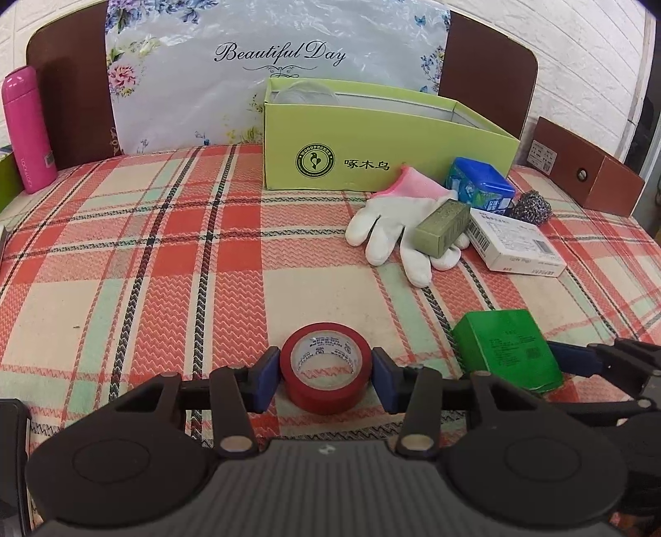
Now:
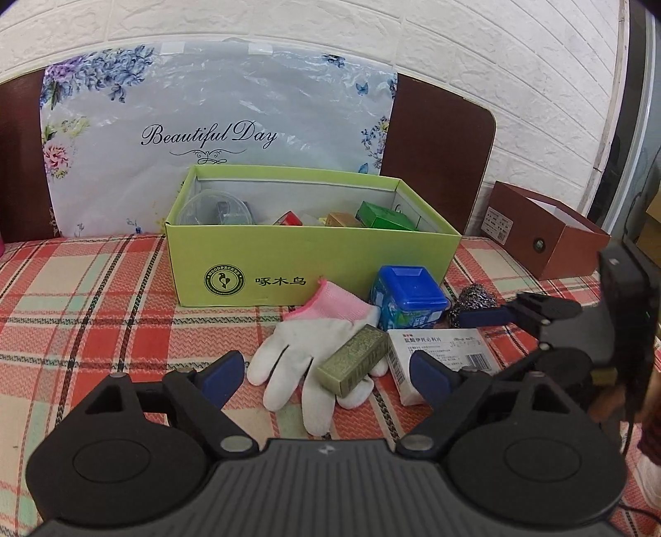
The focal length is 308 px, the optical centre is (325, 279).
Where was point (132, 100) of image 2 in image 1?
[206, 21]
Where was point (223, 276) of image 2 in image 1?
[315, 156]
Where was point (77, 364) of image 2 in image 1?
[158, 241]
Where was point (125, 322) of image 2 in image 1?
[210, 203]
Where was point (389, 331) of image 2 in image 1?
[470, 207]
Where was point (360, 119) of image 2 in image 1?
[419, 47]
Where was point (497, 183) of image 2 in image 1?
[540, 118]
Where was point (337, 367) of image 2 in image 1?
[433, 227]
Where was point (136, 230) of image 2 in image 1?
[205, 142]
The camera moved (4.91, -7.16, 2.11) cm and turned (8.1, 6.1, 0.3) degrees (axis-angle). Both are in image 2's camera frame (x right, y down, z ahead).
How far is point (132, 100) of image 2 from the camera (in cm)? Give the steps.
In image 1: (206, 21)
Lens distortion: too large to triangulate
Depth by eye: about 26.8 cm
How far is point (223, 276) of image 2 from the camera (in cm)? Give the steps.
In image 1: (315, 156)
Lens distortion: too large to triangulate
Depth by eye: about 25.6 cm
